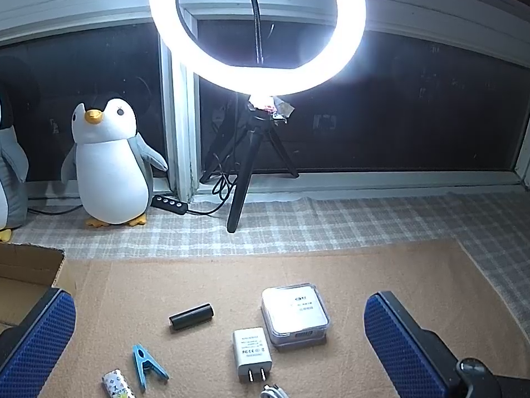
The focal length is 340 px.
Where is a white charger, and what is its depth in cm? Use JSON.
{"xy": [251, 355], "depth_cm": 33.0}
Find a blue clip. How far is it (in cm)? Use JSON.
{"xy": [146, 364], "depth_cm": 33.3}
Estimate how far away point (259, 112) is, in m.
0.504
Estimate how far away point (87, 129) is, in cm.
48.5
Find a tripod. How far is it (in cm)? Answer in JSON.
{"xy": [255, 1], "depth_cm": 39.7}
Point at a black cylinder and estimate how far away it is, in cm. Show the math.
Pixel: (191, 316)
Opposite edges: (169, 326), (213, 310)
Size in the image = sqrt((213 - 169)**2 + (326 - 310)**2) = 47 px
True size ~ 5.5 cm
Distance from the camera = focal length * true size / size in the image = 340 * 5.5 / 47 = 39.8 cm
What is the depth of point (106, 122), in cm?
48.2
